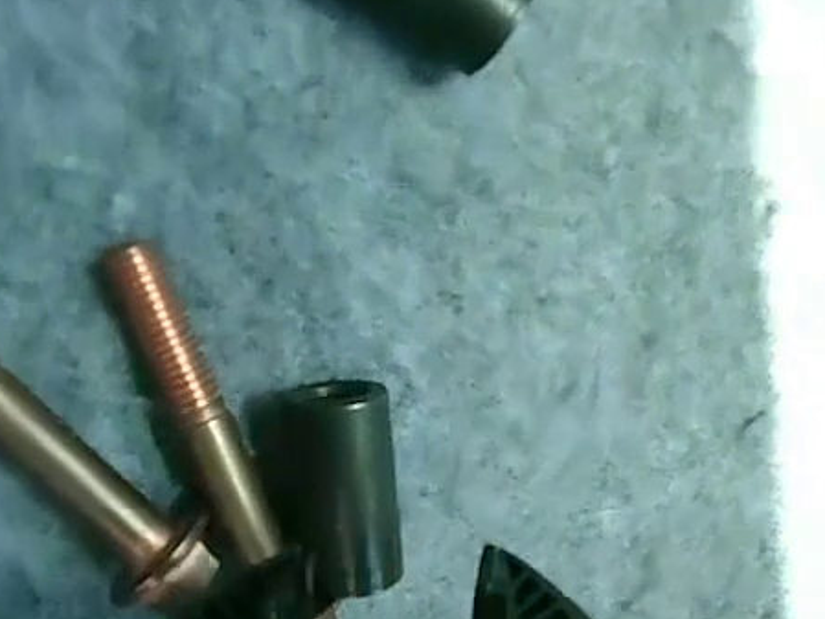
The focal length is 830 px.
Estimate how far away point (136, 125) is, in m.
0.13
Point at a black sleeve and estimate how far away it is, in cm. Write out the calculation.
Position in the image: (337, 474)
Endpoints: (310, 384), (360, 595)
Span in pixels = sqrt((360 - 310)**2 + (595 - 384)**2) = 217 px
True span ~ 3.6 cm
Distance = focal length * true span / span in pixels = 830 * 3.6 / 217 = 13.8 cm
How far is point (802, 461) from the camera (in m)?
0.18
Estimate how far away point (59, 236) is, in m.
0.13
